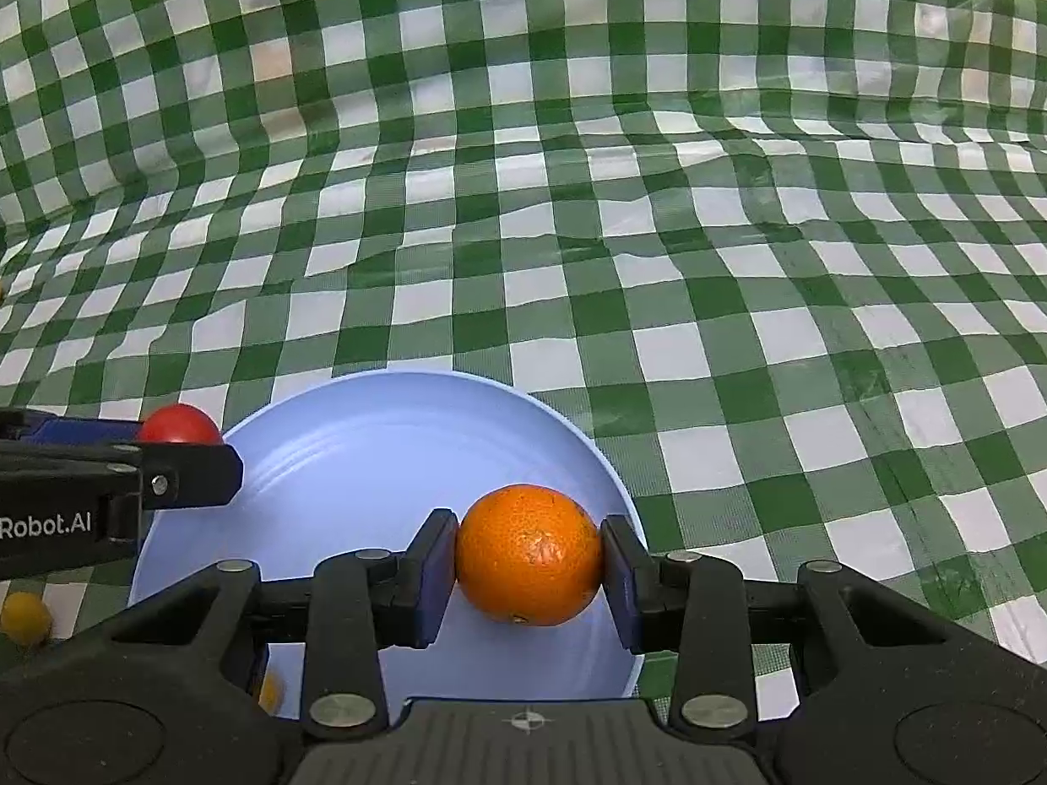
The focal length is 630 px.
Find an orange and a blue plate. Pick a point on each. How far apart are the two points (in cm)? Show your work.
Orange: pixel (528, 550), depth ~ 12.5 cm
Blue plate: pixel (349, 462), depth ~ 26.6 cm
Difference across the image ~ 7.7 cm
Depth difference = 26.6 - 12.5 = 14.1 cm
Total distance = sqrt(difference across the image**2 + depth difference**2) = sqrt(7.7**2 + 14.1**2) = 16.1 cm
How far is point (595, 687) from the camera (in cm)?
17.8
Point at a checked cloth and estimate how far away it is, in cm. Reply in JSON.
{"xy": [772, 143], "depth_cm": 40.5}
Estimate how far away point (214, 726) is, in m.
0.05
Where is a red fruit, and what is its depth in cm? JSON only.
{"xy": [176, 420], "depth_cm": 17.2}
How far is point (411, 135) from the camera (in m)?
0.46
